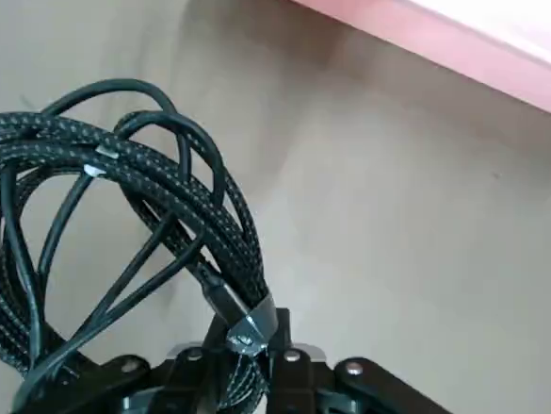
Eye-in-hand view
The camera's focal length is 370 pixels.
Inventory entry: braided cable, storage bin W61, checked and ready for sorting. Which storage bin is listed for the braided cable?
The braided cable is listed in storage bin W61.

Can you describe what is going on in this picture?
A coiled bundle of dark, speckled cable with a metal connector is at a black gripper at the bottom of the view. Behind it is a plain, pale surface. The edge of a pink object shows in the upper right corner.

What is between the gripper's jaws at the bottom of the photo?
Part of the coiled cable bundle is between the gripper's jaws.

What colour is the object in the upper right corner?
Pink

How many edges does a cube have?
A cube has 12 edges.

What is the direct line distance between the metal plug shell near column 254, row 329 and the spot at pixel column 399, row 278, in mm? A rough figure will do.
approximately 233 mm

